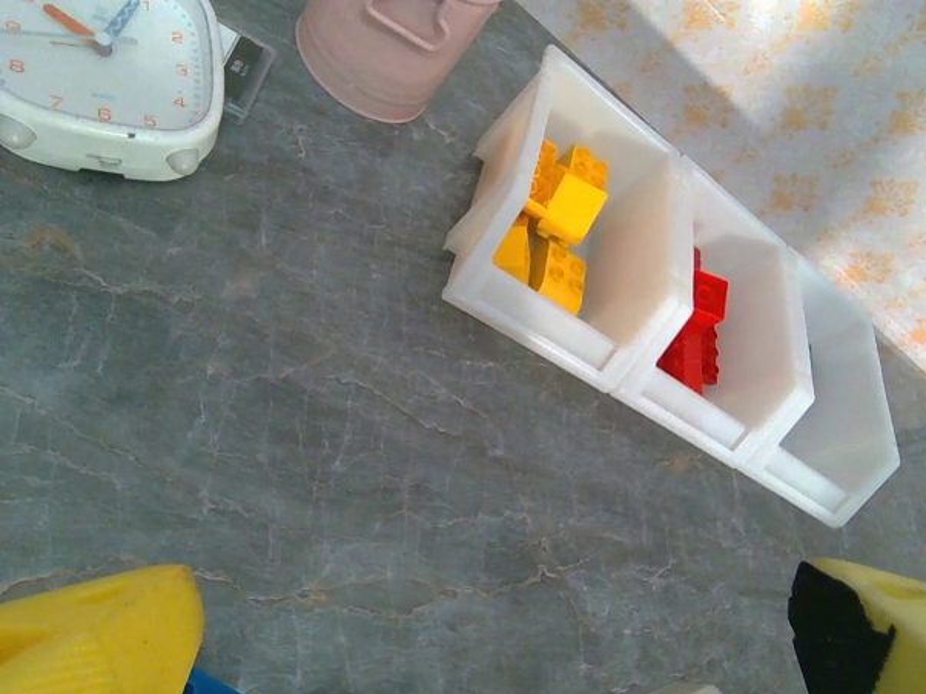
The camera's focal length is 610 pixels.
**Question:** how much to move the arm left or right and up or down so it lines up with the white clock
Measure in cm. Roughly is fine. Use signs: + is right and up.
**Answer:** -16, 7

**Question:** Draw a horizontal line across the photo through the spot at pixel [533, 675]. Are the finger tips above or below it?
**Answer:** above

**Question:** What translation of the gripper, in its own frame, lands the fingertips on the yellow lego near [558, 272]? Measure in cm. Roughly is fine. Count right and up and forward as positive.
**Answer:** 4, -4, 30

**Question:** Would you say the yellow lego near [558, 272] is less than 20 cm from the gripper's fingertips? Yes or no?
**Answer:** no

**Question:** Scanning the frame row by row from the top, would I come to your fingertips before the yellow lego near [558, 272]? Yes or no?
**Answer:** no

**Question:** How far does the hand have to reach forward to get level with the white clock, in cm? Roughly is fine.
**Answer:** 20

